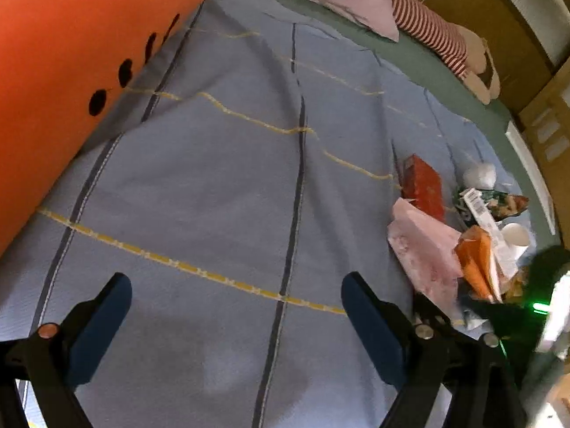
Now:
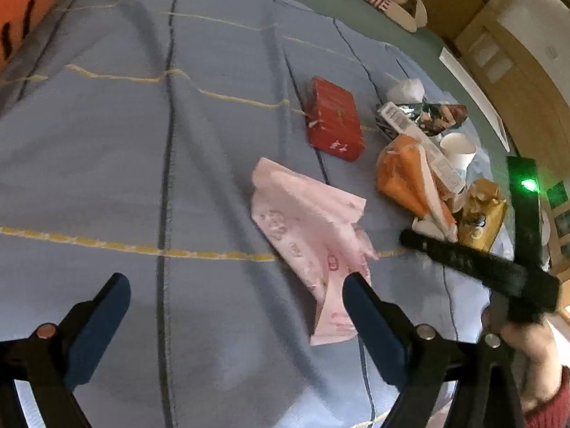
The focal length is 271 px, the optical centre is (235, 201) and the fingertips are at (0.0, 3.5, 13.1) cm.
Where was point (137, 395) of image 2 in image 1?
[235, 419]
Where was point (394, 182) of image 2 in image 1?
[465, 264]
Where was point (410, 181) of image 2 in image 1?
[480, 266]
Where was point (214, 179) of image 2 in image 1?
[337, 242]
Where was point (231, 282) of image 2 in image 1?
[331, 332]
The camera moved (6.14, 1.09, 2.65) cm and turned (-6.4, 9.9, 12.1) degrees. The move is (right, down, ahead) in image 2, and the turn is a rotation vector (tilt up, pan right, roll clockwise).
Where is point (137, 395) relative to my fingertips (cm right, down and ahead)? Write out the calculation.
Same point in image 1: (235, 419)
Lens distortion: too large to triangulate
Estimated depth: about 12.7 cm
Right of the camera: about -6.0 cm
Down from the camera: about 11.9 cm
Offset = (right, down, depth) - fingertips = (-6.0, 11.9, 12.7) - (0.0, 3.5, 13.1) = (-6.0, 8.4, -0.4) cm
Would the fingertips close on that exact spot? no
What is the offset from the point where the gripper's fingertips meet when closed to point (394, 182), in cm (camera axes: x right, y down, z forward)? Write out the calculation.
Same point in image 1: (465, 264)
Lens distortion: too large to triangulate
Estimated depth: about 23.5 cm
Right of the camera: about 15.7 cm
Down from the camera: about -1.9 cm
Offset = (right, down, depth) - fingertips = (15.7, -1.9, 23.5) - (0.0, 3.5, 13.1) = (15.7, -5.4, 10.4) cm
Would the fingertips close on that exact spot? no
